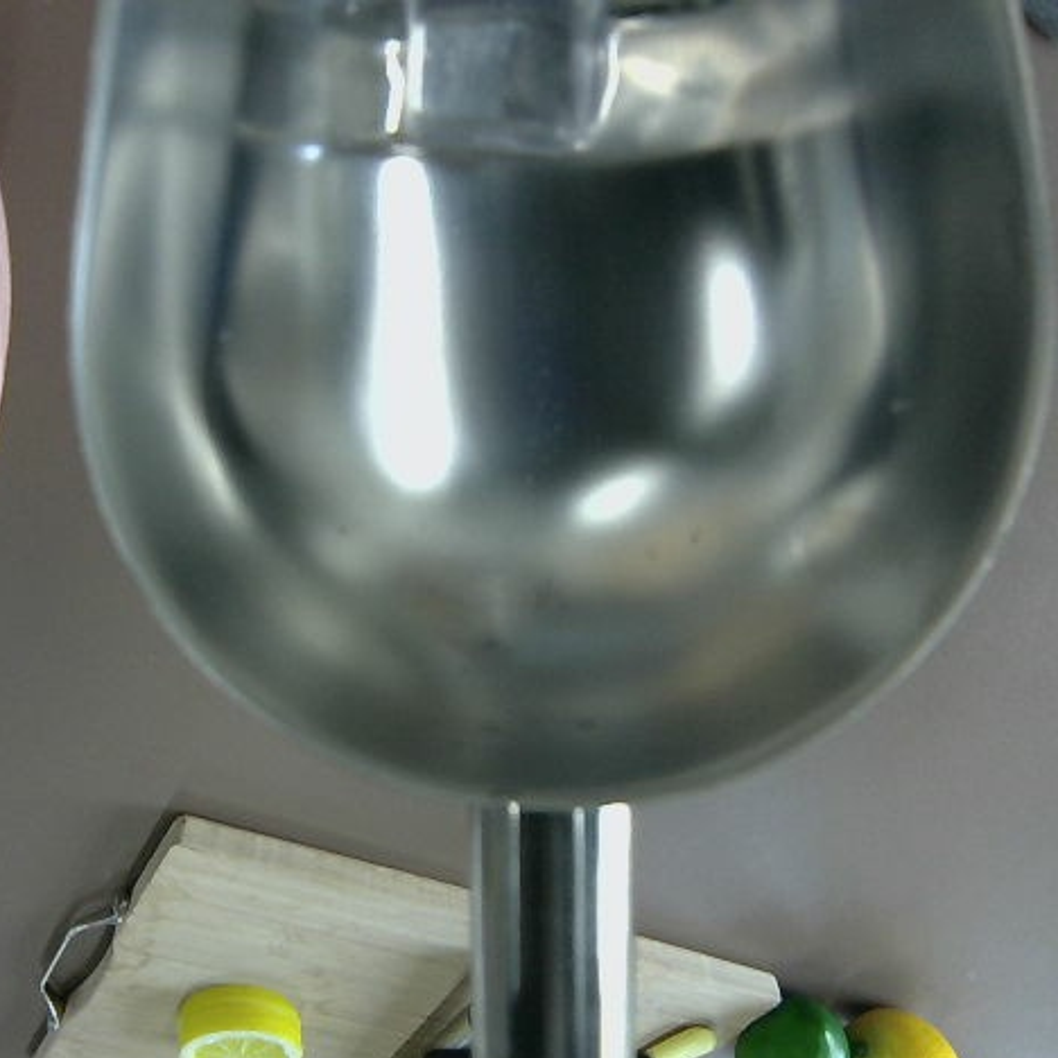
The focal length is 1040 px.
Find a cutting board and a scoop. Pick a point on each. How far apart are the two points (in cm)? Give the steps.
Cutting board: pixel (358, 939), depth ≈ 48.2 cm
Scoop: pixel (559, 383), depth ≈ 11.8 cm
Gap in the image plane ≈ 20.9 cm
Depth gap = 48.2 - 11.8 = 36.4 cm
Straight-line distance = sqrt(gap in the image plane^2 + depth gap^2) = sqrt(20.9^2 + 36.4^2) = 42.0 cm
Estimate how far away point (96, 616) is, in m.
0.377
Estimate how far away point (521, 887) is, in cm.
9.7
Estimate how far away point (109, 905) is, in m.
0.481
